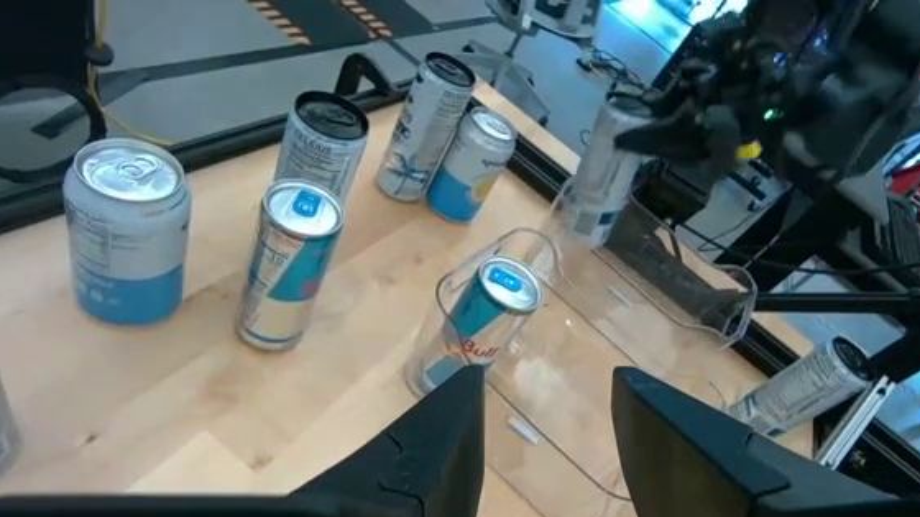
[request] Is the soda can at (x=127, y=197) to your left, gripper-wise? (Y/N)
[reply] Y
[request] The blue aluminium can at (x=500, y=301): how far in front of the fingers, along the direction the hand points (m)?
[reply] 0.254 m
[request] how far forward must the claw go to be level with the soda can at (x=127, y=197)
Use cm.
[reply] 20.8 cm
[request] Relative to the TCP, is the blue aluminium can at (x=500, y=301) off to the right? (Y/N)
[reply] N
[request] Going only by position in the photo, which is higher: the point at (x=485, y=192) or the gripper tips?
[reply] The point at (x=485, y=192)
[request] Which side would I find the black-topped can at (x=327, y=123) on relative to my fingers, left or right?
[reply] Left
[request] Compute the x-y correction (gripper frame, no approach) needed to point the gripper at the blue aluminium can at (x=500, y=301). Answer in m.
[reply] Left 0.012 m and down 0.073 m
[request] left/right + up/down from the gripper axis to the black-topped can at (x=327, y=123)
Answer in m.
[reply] Left 0.137 m and up 0.045 m
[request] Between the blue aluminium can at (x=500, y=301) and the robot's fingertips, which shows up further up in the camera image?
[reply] The blue aluminium can at (x=500, y=301)
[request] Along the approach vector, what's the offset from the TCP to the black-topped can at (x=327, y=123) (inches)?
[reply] 12.0 in
